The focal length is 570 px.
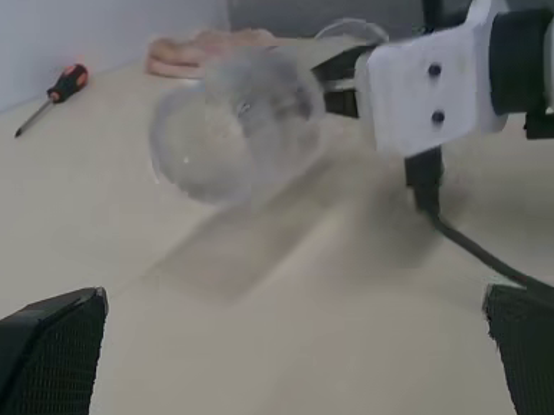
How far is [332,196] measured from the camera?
1.203 ft

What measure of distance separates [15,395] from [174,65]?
0.642 m

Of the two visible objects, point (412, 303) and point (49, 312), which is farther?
point (412, 303)

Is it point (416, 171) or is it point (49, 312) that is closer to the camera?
point (49, 312)

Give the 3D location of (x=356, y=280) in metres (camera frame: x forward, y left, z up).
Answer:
(0.290, -0.040, -0.038)

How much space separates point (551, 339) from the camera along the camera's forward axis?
0.267 feet

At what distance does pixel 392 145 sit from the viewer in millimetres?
246

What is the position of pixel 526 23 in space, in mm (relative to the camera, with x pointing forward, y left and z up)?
(249, -105, 77)

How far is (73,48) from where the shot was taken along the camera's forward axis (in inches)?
26.31

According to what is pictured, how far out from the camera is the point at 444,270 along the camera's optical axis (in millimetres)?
288

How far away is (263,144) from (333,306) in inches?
3.41

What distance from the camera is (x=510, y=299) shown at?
0.311 feet

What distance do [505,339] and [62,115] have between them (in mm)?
549

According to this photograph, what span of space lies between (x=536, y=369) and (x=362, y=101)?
18.1cm

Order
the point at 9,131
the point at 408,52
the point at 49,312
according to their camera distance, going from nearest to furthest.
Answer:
the point at 49,312, the point at 408,52, the point at 9,131

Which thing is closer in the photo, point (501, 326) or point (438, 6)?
point (501, 326)

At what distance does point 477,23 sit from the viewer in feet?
0.807

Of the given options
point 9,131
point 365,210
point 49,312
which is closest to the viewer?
point 49,312

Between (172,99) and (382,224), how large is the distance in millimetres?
138

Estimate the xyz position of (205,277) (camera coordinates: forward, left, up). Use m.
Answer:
(0.304, 0.039, -0.038)

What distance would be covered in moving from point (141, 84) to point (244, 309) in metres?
0.437

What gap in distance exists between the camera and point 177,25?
2.592ft

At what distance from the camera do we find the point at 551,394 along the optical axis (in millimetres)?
81
